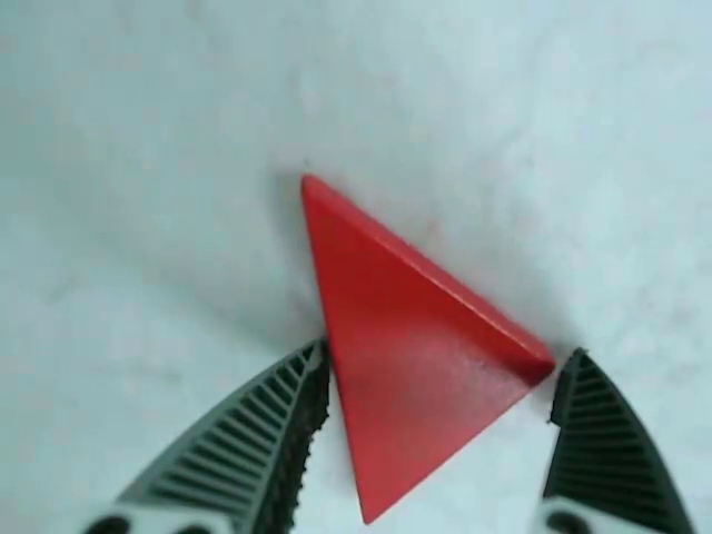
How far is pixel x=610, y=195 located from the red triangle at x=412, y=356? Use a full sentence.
The Euclidean distance from pixel x=610, y=195 to the red triangle at x=412, y=356 measures 52mm.

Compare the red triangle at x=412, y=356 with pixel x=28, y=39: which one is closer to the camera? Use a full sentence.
Between pixel x=28, y=39 and the red triangle at x=412, y=356, the nearer to the camera turns out to be pixel x=28, y=39.

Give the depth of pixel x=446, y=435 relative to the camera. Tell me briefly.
The camera sees pixel x=446, y=435 at a depth of 121mm.

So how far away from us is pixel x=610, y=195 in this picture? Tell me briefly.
The depth at pixel x=610, y=195 is 100mm.

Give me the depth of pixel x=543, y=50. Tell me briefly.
Pixel x=543, y=50 is at a depth of 88mm.

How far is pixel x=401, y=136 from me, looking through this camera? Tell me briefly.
The camera sees pixel x=401, y=136 at a depth of 95mm.

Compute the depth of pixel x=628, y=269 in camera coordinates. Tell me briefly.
The depth at pixel x=628, y=269 is 107mm.

